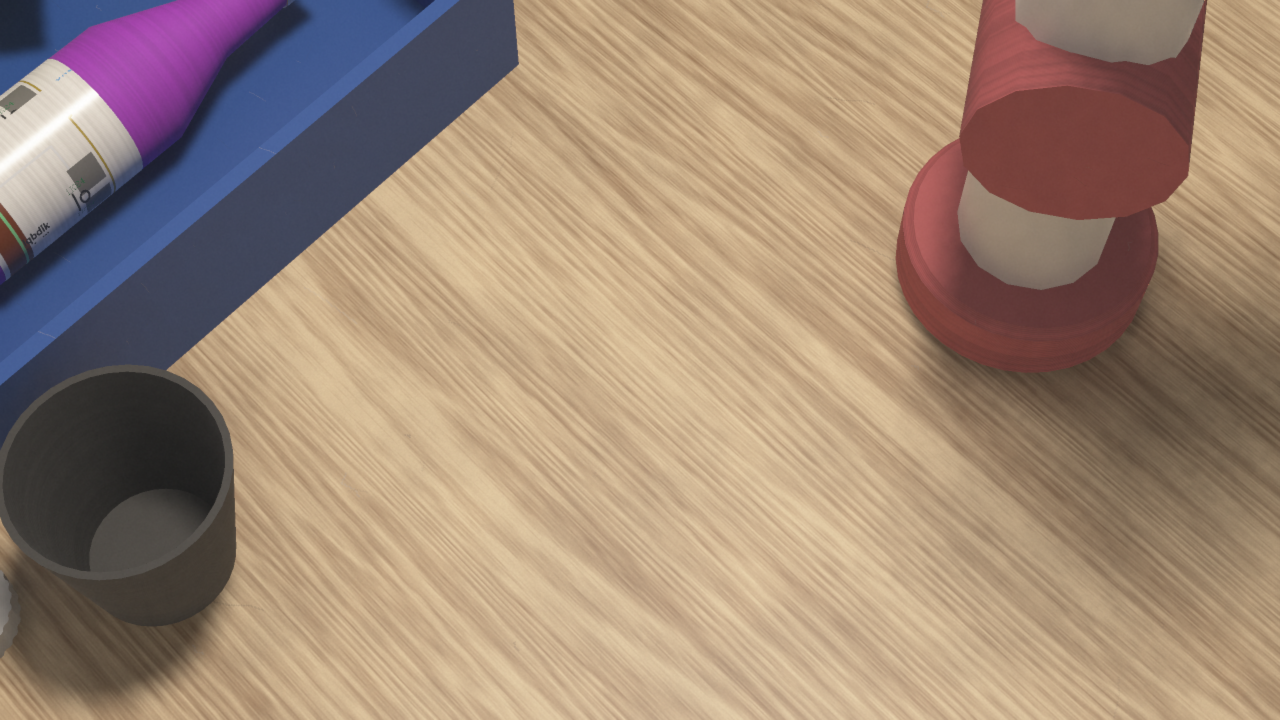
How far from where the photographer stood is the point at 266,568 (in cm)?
80.3

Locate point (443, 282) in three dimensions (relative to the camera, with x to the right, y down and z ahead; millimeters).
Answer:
(-84, -33, 865)

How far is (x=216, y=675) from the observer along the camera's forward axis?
0.78 m

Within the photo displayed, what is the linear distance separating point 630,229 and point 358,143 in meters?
0.12

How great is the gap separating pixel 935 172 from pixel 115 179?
13.62 inches

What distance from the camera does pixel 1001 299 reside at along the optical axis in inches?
32.31

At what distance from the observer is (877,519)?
0.81 metres

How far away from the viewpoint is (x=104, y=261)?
86.6 cm

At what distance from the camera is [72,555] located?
782mm

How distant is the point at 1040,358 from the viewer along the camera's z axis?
82.9 centimetres

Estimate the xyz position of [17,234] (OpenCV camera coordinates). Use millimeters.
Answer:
(-255, -51, 826)

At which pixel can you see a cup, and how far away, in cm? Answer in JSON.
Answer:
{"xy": [125, 491], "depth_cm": 80.8}

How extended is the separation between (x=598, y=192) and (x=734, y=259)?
0.224 feet

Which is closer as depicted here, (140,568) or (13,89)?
(140,568)

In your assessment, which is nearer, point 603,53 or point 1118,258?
point 1118,258

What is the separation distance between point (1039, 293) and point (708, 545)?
170mm

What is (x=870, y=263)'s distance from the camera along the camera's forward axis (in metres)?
0.87

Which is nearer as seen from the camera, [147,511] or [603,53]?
[147,511]
